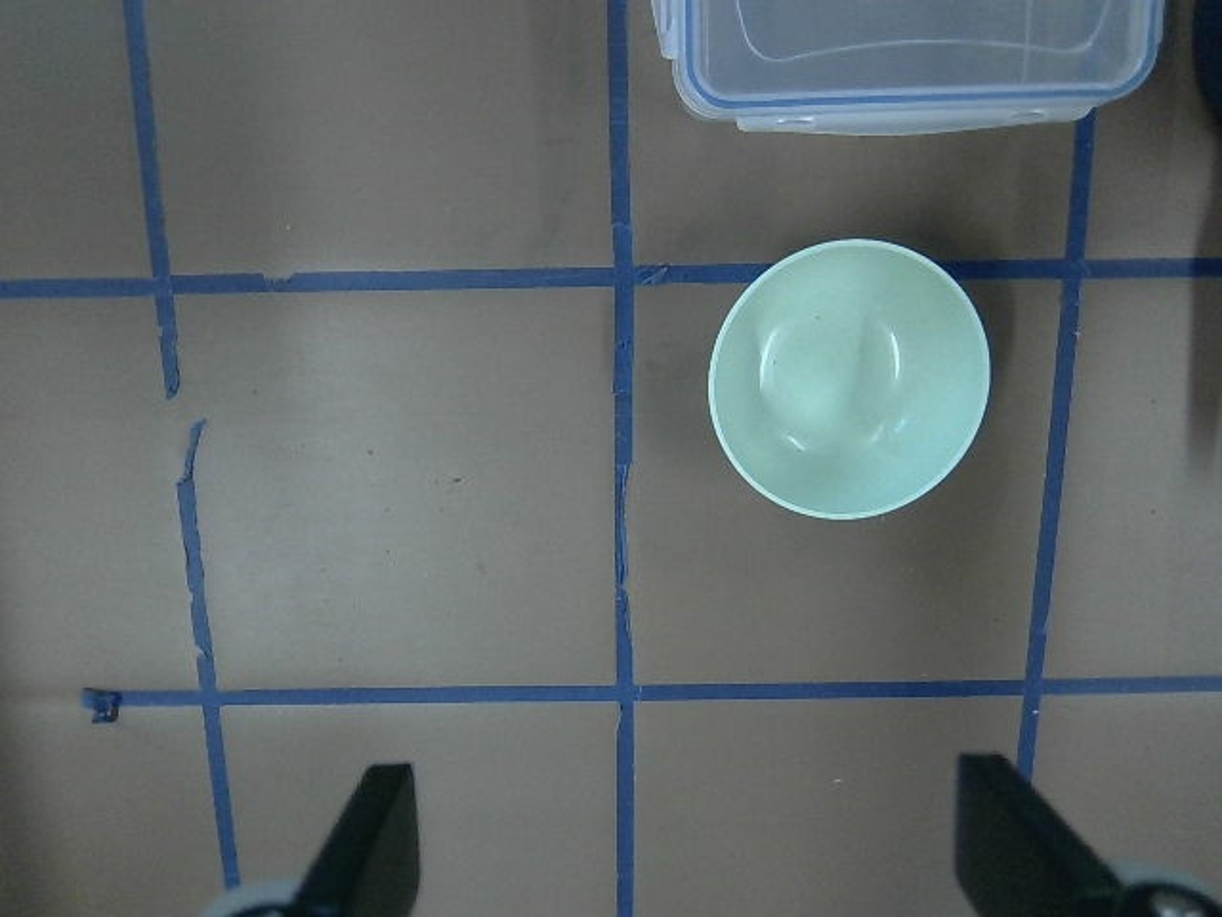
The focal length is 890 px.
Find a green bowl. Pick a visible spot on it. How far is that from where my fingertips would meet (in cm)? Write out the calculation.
Where the fingertips would meet: at (681, 780), depth ~ 16.0 cm
Green bowl: at (850, 358), depth ~ 46.9 cm
Ahead = object depth - fingertip depth = 46.9 - 16.0 = 30.9 cm
Right of the fingertips ~ 11.3 cm
Down from the fingertips ~ -11.2 cm
Straight-line distance = sqrt(ahead**2 + right**2 + down**2) = sqrt(30.9**2 + 11.3**2 + (-11.2)**2) = 34.8 cm
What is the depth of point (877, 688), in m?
0.517
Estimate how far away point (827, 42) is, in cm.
37.4
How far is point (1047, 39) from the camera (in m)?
0.370
